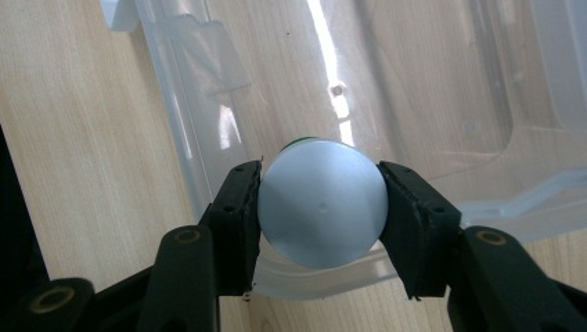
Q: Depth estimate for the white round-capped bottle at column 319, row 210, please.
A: 3.4 inches
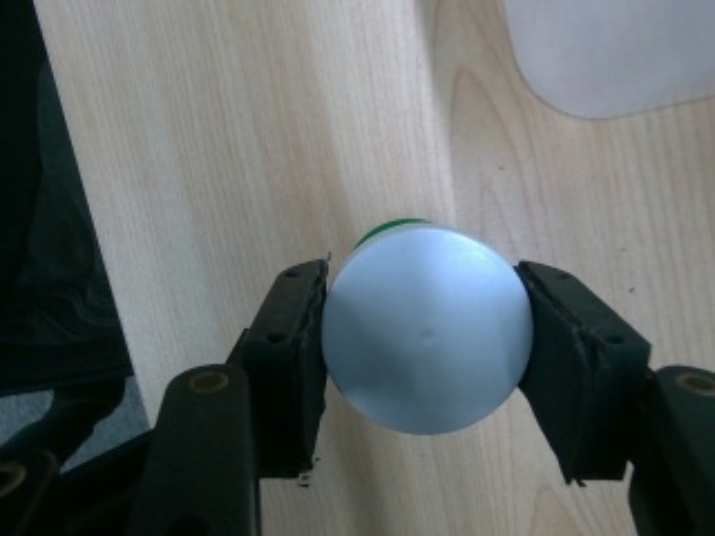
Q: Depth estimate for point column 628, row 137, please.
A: 6.2 inches
